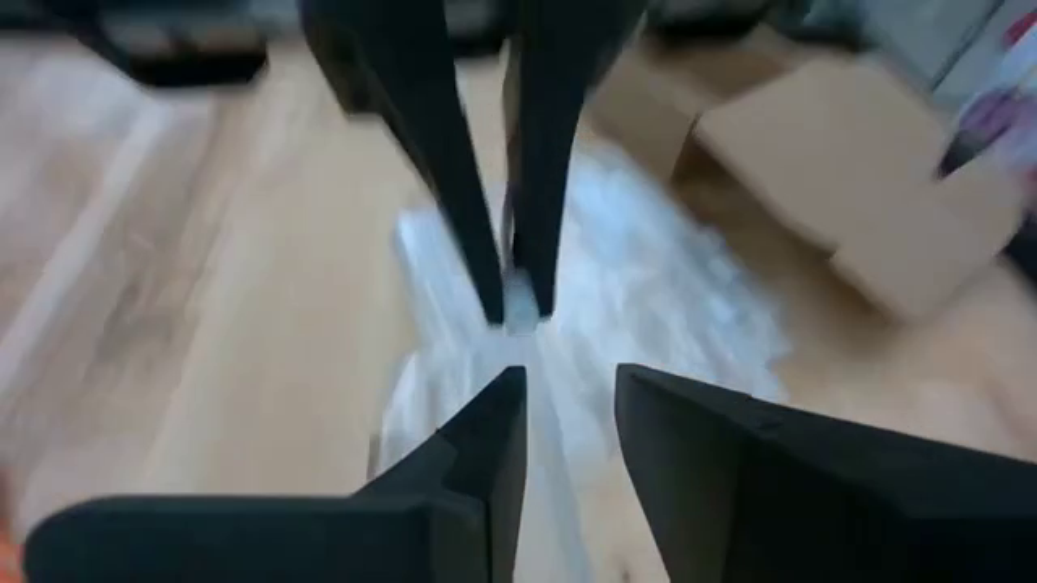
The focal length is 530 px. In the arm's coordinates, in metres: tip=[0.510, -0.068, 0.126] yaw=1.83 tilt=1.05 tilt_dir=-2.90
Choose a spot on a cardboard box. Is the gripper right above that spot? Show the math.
Cardboard box: pixel (827, 135)
Going straight down, the gripper lands at: (538, 543)
Error right in the picture ≈ 0.166 m
Error up in the picture ≈ 0.204 m
Picture right, in the arm's axes = (cos(yaw), sin(yaw)) = (cos(1.83), sin(1.83)) = (-0.256, 0.967)
Picture up, in the arm's axes = (-sin(yaw), cos(yaw)) = (-0.967, -0.256)
Move = error right * picture right + error up * picture up = 0.166 * (-0.256, 0.967) + 0.204 * (-0.967, -0.256) = (-0.240, 0.108) m
Goal = tip + move = (0.510, -0.068) + (-0.240, 0.108) = (0.270, 0.040) m
Length of the move = sqrt((-0.240)^2 + 0.108^2) = 0.263 m
Lined up (within 0.02 m)? 0.263 >= 0.02, so no
